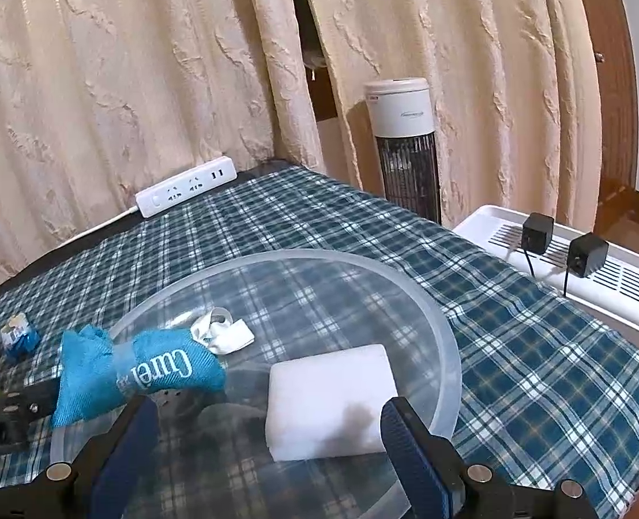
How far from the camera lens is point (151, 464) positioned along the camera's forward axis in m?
0.155

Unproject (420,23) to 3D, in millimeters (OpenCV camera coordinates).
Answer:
(205, -447, 545)

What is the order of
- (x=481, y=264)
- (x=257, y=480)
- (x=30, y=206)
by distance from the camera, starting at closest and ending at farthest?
(x=257, y=480)
(x=481, y=264)
(x=30, y=206)

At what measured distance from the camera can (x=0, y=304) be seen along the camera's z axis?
42.5 cm

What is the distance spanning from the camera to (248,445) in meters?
0.161

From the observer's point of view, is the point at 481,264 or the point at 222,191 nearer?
the point at 481,264

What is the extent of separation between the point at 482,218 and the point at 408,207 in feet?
0.514

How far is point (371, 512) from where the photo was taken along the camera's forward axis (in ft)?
0.308

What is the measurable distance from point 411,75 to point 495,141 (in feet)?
0.942

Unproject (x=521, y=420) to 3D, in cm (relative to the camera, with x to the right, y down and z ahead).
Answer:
(10.0, 7.1, 13.8)

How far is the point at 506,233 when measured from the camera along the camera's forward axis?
53.0 centimetres

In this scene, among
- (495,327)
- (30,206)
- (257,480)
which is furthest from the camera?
(30,206)

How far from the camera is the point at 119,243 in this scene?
48.8cm

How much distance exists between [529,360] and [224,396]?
0.179 m

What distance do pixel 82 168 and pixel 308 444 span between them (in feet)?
2.008

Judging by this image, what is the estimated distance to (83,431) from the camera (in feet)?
0.488

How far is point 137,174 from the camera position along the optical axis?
571 mm

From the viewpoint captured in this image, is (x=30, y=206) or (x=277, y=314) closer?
(x=277, y=314)

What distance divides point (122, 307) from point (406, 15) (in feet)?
2.222

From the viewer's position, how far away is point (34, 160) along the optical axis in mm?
457

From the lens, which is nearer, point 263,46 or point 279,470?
point 279,470

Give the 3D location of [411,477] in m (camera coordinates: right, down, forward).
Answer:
(0.027, 0.056, 0.080)

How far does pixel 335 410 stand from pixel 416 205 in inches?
23.79
